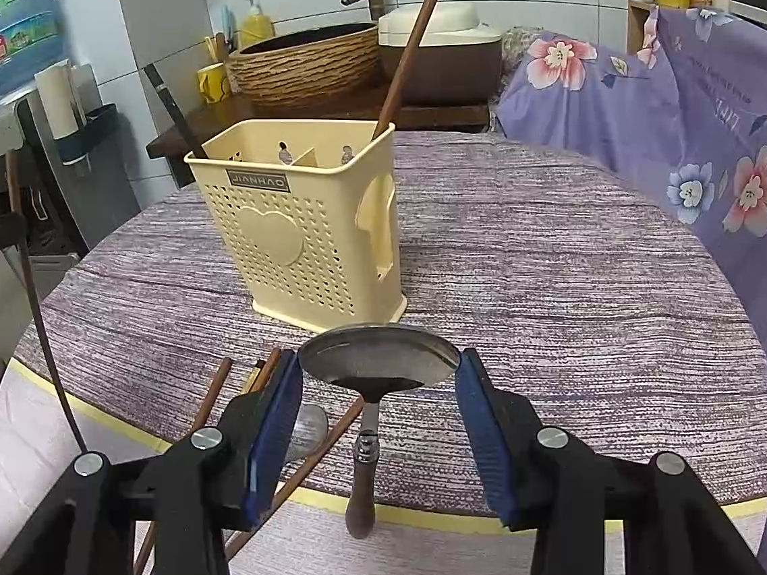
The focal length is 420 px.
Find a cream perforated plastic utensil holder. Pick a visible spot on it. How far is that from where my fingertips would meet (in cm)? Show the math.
Where the fingertips would meet: at (382, 368), depth ≈ 12.9 cm
Cream perforated plastic utensil holder: at (301, 197), depth ≈ 23.9 cm
Forward = object depth - fingertip depth = 23.9 - 12.9 = 11.0 cm
Right of the fingertips ≈ -4.7 cm
Down from the fingertips ≈ -7.0 cm
Straight-line distance = sqrt(forward^2 + right^2 + down^2) = sqrt(11.0^2 + (-4.7)^2 + (-7.0)^2) = 13.9 cm
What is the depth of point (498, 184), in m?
0.477
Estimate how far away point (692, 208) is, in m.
0.658
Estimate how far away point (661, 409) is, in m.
0.218
